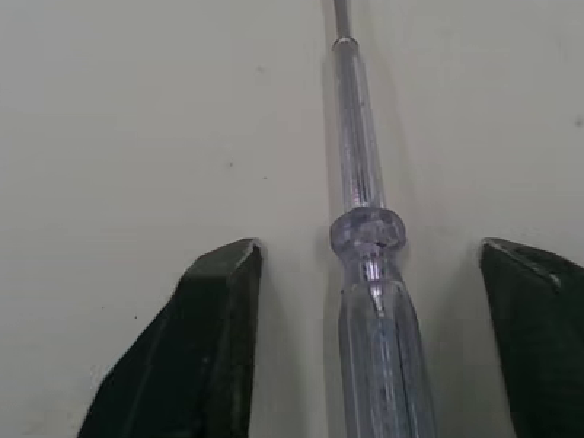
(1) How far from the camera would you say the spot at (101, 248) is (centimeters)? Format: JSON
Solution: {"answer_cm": 11}
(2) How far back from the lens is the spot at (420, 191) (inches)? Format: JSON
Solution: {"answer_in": 4}
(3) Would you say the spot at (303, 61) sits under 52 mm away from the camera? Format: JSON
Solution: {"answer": false}
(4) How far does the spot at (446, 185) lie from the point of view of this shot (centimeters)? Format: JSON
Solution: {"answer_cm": 11}
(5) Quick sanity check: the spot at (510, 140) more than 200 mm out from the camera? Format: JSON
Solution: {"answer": false}
